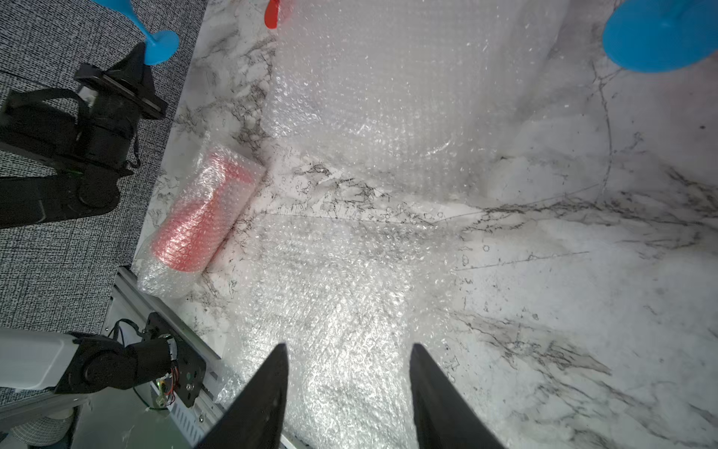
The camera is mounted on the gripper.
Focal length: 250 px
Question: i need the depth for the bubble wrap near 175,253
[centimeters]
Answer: 39.2 cm

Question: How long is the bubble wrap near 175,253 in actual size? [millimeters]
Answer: 258 mm

